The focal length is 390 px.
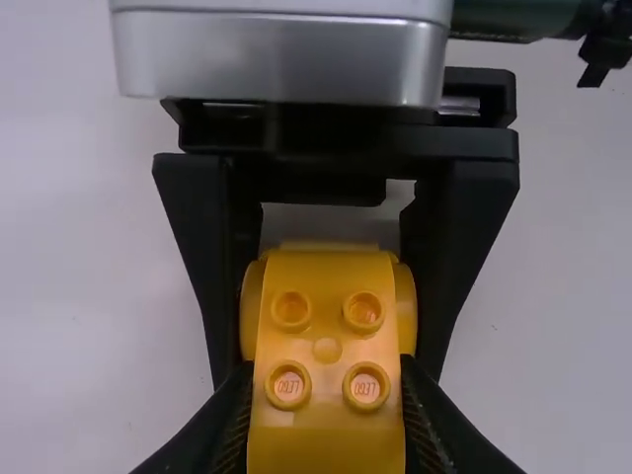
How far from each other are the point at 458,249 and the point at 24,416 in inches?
6.07

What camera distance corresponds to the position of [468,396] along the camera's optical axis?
0.450 feet

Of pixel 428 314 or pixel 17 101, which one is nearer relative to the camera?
pixel 428 314

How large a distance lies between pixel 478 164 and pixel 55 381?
15.9 centimetres

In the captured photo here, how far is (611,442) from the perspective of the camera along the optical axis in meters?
0.130

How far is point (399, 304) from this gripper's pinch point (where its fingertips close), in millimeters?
28

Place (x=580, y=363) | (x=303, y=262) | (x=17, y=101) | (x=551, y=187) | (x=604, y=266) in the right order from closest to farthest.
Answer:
(x=303, y=262) < (x=580, y=363) < (x=604, y=266) < (x=551, y=187) < (x=17, y=101)

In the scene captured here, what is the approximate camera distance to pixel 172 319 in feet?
0.495

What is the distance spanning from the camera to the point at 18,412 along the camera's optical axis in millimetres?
132

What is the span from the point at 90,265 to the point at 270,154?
4.32 inches

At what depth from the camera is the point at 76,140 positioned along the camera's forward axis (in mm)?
202

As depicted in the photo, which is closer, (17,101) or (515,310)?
(515,310)

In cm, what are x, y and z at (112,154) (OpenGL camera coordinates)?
(-10.9, 4.4, -19.7)

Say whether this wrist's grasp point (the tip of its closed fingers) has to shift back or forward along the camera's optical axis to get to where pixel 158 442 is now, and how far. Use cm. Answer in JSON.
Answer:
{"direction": "forward", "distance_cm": 3.3}

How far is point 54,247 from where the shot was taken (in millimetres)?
167

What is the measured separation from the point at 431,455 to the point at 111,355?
0.414 feet

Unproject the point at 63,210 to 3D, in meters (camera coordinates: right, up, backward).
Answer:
(-0.121, 0.014, -0.177)

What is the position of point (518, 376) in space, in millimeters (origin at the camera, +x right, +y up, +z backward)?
(72, -50, -141)

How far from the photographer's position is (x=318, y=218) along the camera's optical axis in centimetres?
17.7

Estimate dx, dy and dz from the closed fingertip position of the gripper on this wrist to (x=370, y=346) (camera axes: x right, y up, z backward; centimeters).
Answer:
(1.0, 1.0, 0.6)

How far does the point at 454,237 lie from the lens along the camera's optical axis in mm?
105

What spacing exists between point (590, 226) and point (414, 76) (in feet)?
0.544

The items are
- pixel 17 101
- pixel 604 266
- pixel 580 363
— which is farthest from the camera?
pixel 17 101

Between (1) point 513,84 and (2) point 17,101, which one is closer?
(1) point 513,84

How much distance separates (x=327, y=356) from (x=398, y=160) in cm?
5.3

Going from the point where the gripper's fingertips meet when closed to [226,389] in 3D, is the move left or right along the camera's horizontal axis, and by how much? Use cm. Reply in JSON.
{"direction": "left", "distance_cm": 2.1}

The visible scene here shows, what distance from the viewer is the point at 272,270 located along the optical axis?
100mm
